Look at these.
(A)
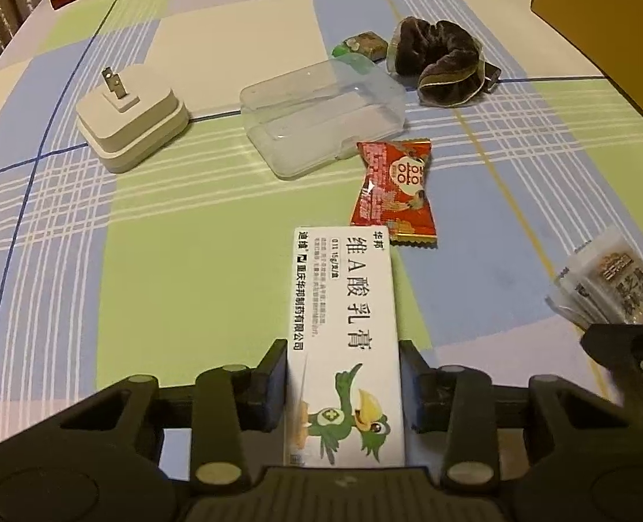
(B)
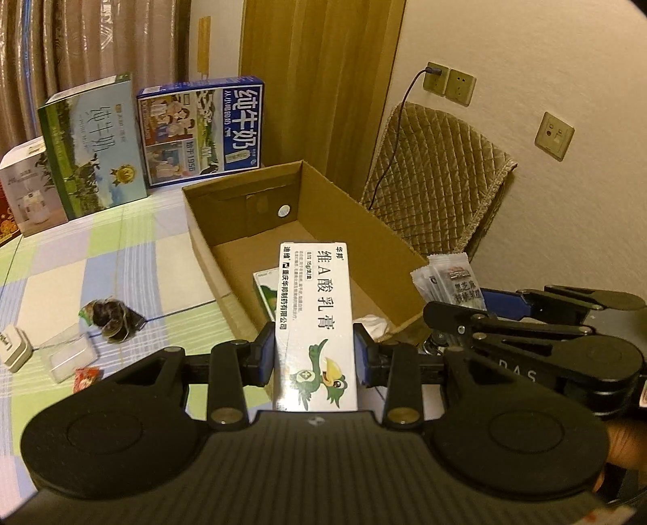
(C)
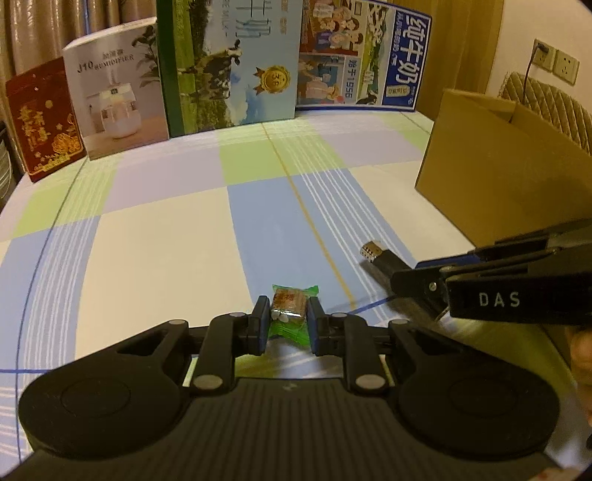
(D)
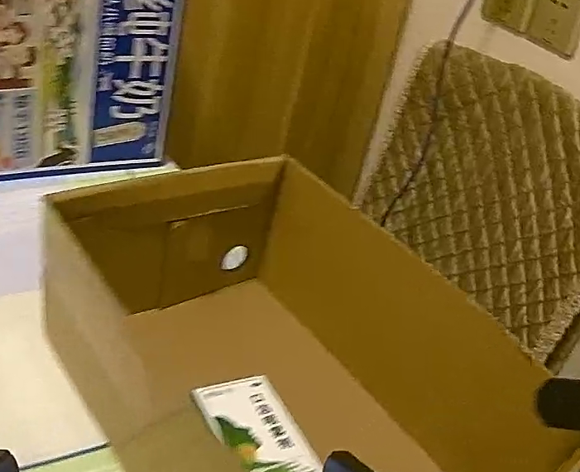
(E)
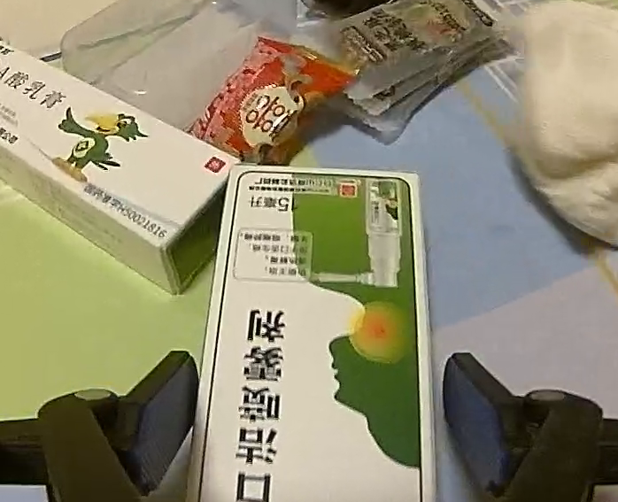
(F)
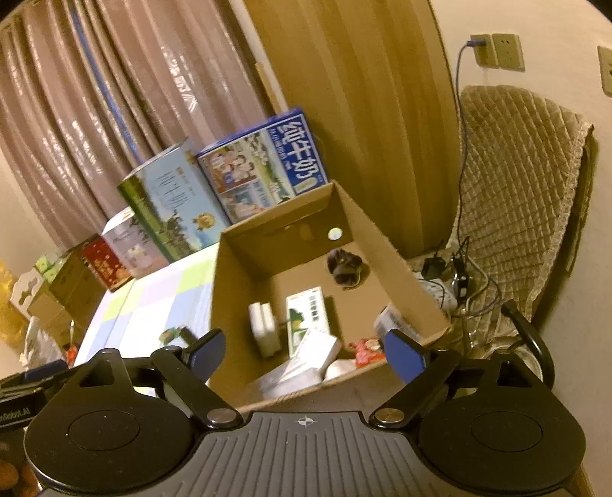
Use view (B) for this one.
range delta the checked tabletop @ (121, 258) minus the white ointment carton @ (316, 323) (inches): 12.5
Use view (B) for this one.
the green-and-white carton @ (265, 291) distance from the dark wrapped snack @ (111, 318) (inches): 8.9
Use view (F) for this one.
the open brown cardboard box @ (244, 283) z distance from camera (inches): 19.3
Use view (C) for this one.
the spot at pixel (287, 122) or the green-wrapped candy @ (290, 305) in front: green-wrapped candy @ (290, 305)
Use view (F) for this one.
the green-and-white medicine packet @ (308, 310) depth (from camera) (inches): 16.2
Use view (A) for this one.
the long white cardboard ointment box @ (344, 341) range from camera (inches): 5.8
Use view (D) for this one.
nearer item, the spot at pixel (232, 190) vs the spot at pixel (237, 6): spot at pixel (232, 190)
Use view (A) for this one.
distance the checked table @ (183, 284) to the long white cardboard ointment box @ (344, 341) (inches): 3.6
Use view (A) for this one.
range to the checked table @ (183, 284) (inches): 7.8
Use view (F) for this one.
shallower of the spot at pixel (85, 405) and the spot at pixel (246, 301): spot at pixel (85, 405)
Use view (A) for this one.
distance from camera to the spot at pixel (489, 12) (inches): 13.2
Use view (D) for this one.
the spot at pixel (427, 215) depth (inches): 37.6
